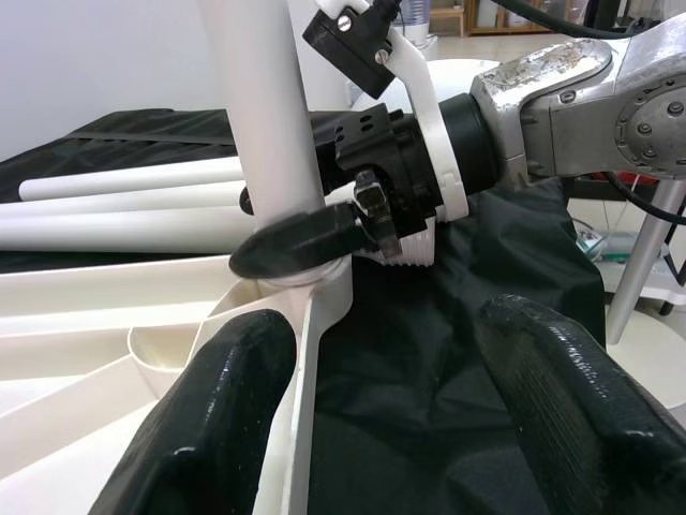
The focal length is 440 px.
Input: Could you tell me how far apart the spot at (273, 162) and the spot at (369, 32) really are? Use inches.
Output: 2.8 inches
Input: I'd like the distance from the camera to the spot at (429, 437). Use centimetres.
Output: 18.3 centimetres
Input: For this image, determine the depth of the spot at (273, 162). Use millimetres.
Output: 203 millimetres
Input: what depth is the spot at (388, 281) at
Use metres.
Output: 0.269 metres
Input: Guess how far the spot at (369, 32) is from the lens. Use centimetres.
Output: 16.8 centimetres
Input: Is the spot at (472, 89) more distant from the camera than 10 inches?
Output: no
